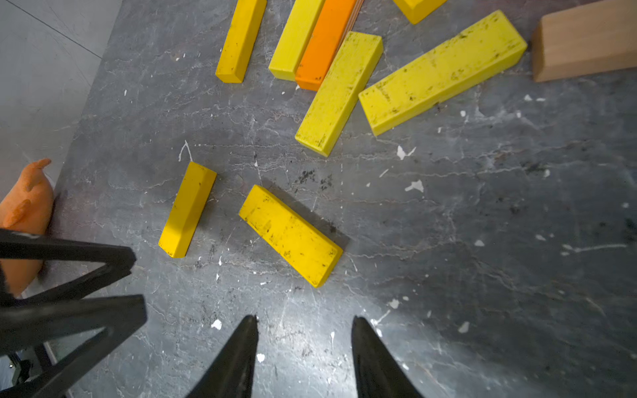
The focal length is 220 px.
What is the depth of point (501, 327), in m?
0.119
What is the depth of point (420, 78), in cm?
14.4
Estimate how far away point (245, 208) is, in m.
0.191
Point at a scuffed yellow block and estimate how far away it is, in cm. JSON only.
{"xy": [200, 177], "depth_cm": 22.1}
